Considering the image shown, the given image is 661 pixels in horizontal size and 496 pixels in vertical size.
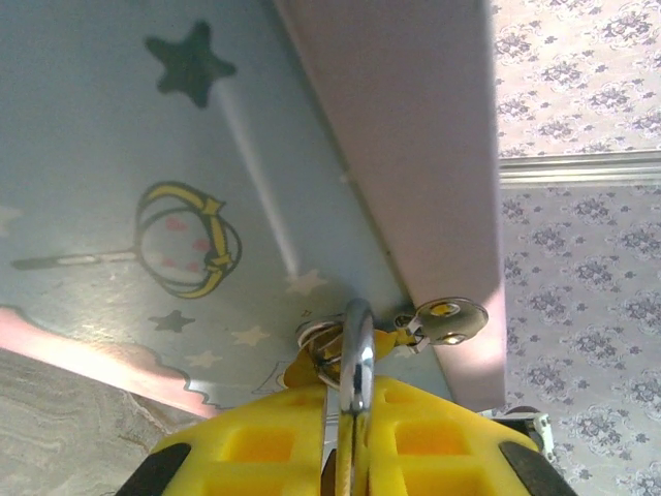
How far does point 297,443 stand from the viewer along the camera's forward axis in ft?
0.208

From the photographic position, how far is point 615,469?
1.704 ft

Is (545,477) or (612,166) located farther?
(612,166)

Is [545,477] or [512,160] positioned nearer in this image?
[545,477]

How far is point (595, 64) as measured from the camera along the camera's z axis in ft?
1.774

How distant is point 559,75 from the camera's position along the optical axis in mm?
567

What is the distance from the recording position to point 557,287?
64.4 cm

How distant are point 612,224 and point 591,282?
0.357 feet

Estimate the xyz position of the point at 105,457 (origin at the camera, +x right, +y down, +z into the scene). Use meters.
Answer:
(-0.077, 0.070, 0.135)

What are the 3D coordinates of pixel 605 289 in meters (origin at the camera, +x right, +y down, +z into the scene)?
(0.415, 0.063, 0.616)

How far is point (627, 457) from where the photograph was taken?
0.521 m

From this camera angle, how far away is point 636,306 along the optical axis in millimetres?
591

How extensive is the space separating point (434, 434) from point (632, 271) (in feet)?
2.290

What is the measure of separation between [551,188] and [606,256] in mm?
153

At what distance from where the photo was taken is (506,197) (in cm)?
74.6

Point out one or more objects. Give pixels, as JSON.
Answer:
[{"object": "silver shackle", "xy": [357, 346]}]

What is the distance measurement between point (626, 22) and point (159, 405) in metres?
0.629

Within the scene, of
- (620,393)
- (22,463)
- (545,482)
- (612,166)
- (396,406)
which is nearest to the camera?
(545,482)
